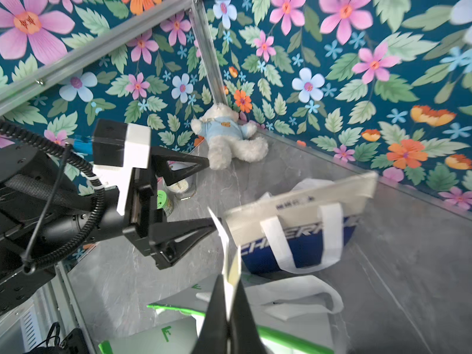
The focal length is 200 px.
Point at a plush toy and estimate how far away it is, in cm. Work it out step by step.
Location: (218, 127)
Endpoints: (214, 104), (240, 159)
Apparent span = sqrt((240 - 214)**2 + (159 - 104)**2) = 61 px
Real span ~ 20.4 cm
Depth = focal length * real span / apparent span = 200 * 20.4 / 61 = 66.9 cm
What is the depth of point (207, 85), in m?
0.734
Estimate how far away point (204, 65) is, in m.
0.668
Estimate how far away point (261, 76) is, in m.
0.573
